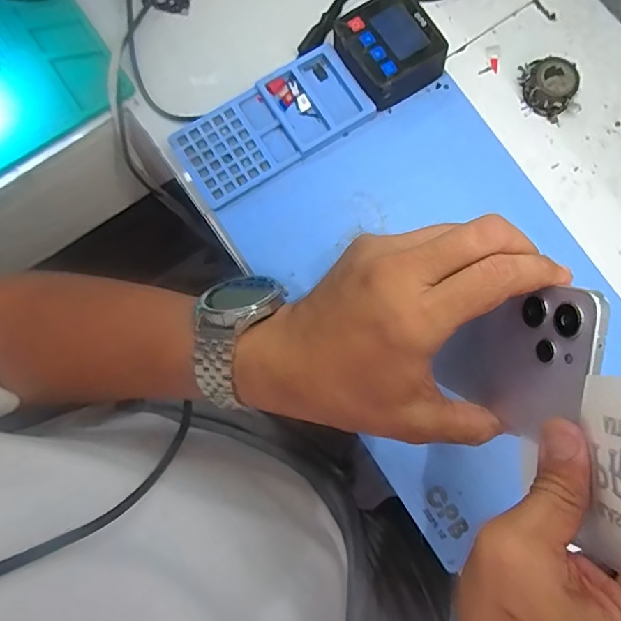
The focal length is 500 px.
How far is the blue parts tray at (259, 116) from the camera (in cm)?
39.4
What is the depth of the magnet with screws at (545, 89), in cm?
40.4
